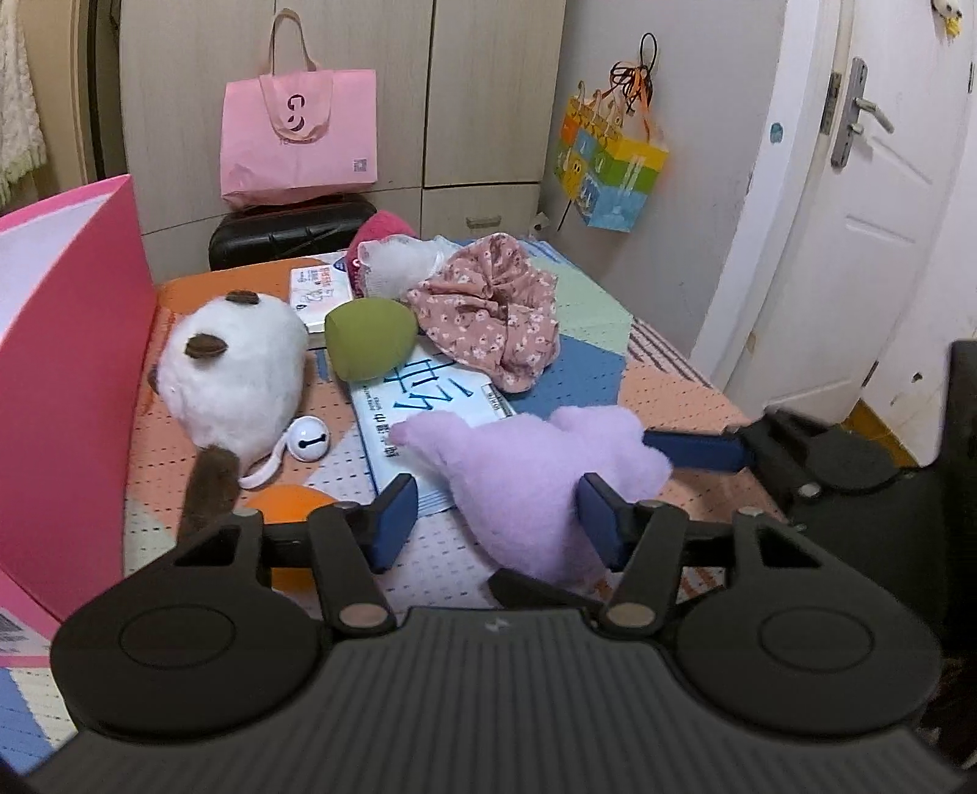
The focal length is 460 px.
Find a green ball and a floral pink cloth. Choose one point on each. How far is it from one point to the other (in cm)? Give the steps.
Green ball: at (371, 335), depth ≈ 20.9 cm
Floral pink cloth: at (486, 309), depth ≈ 24.3 cm
Difference across the image ≈ 5.6 cm
Depth difference = 24.3 - 20.9 = 3.4 cm
Total distance = √(difference across the image² + depth difference²) = √(5.6² + 3.4²) = 6.6 cm
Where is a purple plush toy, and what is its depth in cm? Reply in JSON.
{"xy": [513, 473], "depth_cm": 15.6}
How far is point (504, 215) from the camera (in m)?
1.204
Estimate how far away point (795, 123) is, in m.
0.537
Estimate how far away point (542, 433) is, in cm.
17.4
